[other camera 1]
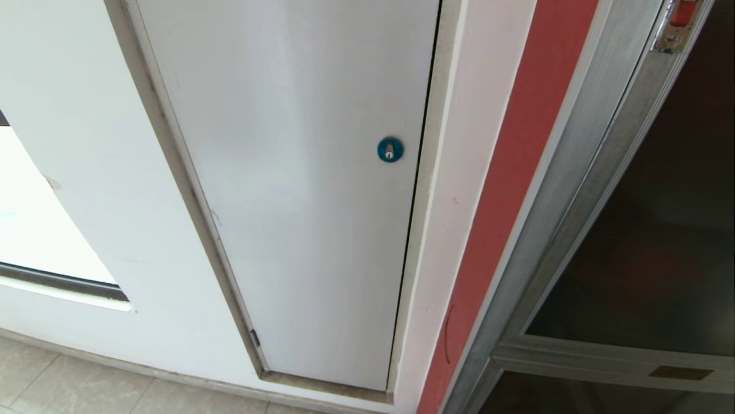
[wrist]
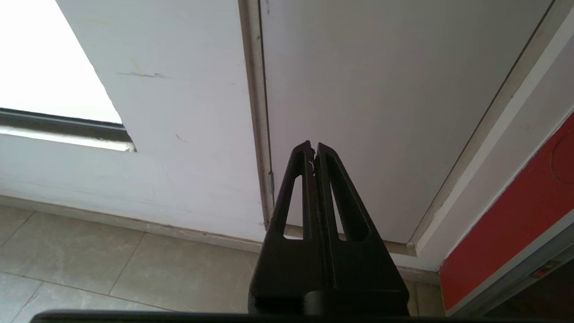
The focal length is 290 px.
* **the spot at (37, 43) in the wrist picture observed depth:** 30.2 inches.
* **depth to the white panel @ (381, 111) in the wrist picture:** 27.3 inches.
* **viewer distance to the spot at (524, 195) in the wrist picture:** 25.7 inches.
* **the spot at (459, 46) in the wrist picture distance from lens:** 22.0 inches.
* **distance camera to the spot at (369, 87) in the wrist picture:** 25.8 inches.
